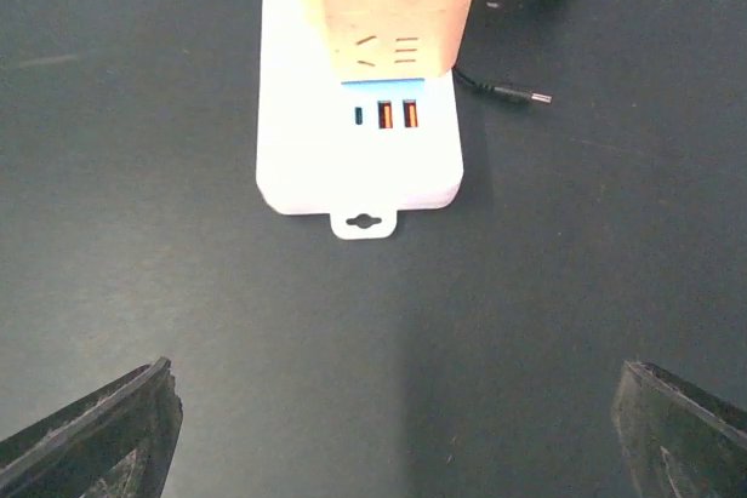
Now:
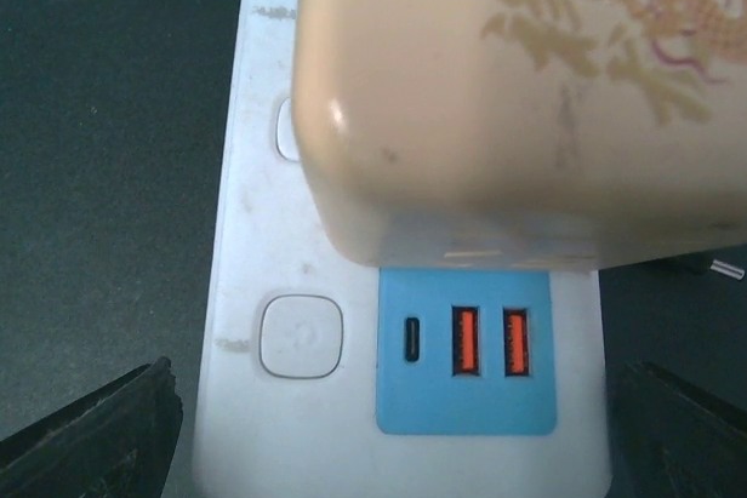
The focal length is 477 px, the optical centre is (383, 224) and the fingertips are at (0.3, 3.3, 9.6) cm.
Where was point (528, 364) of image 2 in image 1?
[417, 122]
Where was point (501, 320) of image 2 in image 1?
[402, 105]
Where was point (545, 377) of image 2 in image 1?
[425, 125]
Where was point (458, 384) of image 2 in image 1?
[382, 131]
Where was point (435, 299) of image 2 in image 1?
[369, 98]
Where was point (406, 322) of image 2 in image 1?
[355, 109]
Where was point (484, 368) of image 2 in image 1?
[394, 125]
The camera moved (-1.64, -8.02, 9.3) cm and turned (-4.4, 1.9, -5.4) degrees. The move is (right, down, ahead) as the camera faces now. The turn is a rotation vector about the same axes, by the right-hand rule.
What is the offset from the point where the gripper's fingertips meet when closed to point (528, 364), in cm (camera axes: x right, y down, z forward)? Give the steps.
In image 1: (417, 122)
Lens distortion: small
Without the rotation = (417, 122) rotated by (4.4, -1.9, 5.4) degrees = (413, 86)
Shift in y = 86 − 364 = -278 px
Pixels from centre = 86 − 224 = -138 px
Depth = (focal length × move down − pixels from centre × move ahead) / shift = (477 × (-8.02) − (-138) × 9.3) / (-278) = (-3825.54 − (-1283.4)) / (-278) = -2542.14 / (-278) = 9.1 cm
Right of the camera = (x − centre x) × depth / focal length = (528 − 383) × 9.1 / 477 = 2.8 cm
Down from the camera = (y − centre y) × depth / focal length = (364 − 224) × 9.1 / 477 = 2.7 cm
From the fingertips = (right, down, depth) − fingertips = (2.8, 2.7, 9.1) − (0.3, 3.3, 9.6) = (2.5, -0.6, -0.5) cm
Between the fingers? maybe
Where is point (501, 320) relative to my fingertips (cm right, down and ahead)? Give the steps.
In image 1: (402, 105)
Lens distortion: small
Without the rotation = (402, 105) rotated by (4.4, -1.9, 5.4) degrees = (400, 67)
Shift in y = 67 − 320 = -253 px
Pixels from centre = 67 − 224 = -157 px
Depth = (focal length × move down − pixels from centre × move ahead) / shift = (477 × (-8.02) − (-157) × 9.3) / (-253) = (-3825.54 − (-1460.1)) / (-253) = -2365.44 / (-253) = 9.3 cm
Right of the camera = (x − centre x) × depth / focal length = (501 − 383) × 9.3 / 477 = 2.3 cm
Down from the camera = (y − centre y) × depth / focal length = (320 − 224) × 9.3 / 477 = 1.9 cm
From the fingertips = (right, down, depth) − fingertips = (2.3, 1.9, 9.3) − (0.3, 3.3, 9.6) = (2.0, -1.4, -0.3) cm
Between the fingers? maybe
